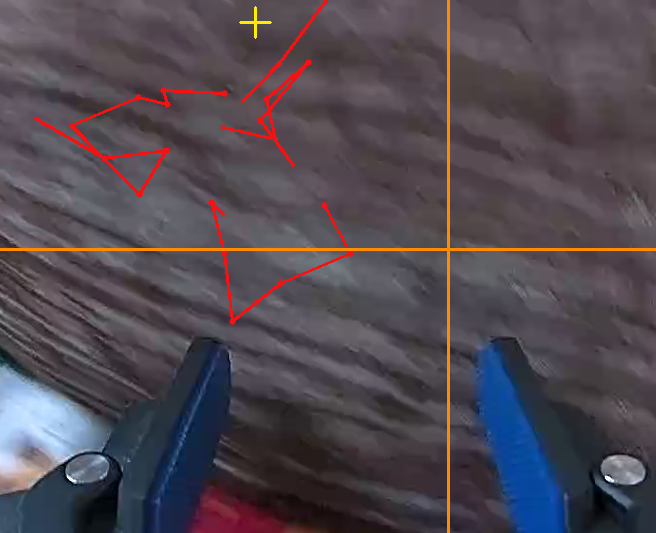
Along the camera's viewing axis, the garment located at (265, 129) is 6.9 inches out.
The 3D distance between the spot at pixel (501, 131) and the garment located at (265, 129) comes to 2.8 inches.
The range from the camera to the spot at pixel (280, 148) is 6.8 inches.
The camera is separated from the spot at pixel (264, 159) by 6.7 inches.
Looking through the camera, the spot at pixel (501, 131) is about 6.7 inches away.
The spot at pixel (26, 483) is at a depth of 5.0 inches.
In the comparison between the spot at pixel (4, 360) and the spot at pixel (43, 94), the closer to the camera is the spot at pixel (4, 360).
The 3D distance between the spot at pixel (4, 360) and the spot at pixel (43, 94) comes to 3.7 inches.
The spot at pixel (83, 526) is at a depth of 2.7 inches.
